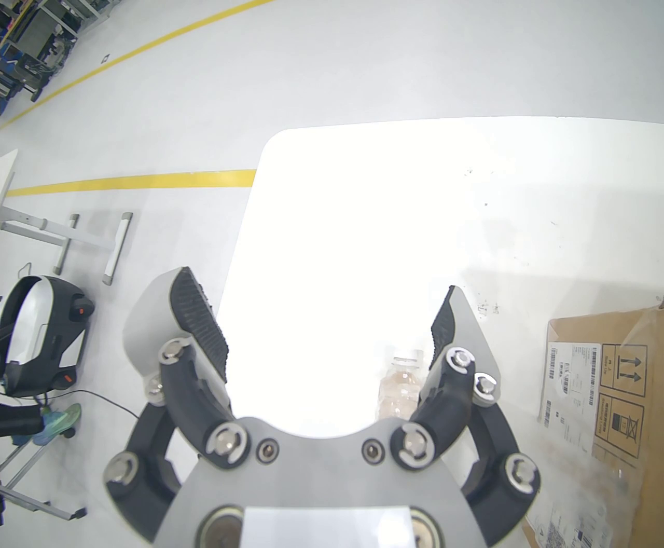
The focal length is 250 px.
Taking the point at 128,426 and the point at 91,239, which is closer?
the point at 128,426

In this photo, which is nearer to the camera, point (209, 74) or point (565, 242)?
point (565, 242)

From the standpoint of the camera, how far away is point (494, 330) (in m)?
0.296

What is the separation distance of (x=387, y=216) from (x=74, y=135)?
3.221 m

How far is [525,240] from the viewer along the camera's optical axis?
30.5 cm

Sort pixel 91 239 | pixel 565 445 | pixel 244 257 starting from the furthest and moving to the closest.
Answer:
pixel 91 239 > pixel 244 257 > pixel 565 445

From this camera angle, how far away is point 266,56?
147.4 cm

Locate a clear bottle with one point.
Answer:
(399, 384)

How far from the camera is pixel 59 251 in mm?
1767

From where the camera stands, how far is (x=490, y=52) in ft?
3.339

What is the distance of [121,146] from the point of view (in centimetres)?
178.7

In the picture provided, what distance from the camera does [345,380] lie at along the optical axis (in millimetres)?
343

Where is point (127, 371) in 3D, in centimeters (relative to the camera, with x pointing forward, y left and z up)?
(130.1, 107.4, -51.8)

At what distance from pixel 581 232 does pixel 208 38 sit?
2549 mm

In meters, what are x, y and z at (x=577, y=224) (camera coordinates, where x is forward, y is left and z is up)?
(0.287, -0.316, 0.065)

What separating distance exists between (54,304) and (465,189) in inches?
77.48

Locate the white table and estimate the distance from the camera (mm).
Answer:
(389, 207), 376 mm

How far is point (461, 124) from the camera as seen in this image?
365 millimetres

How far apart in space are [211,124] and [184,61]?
0.813m
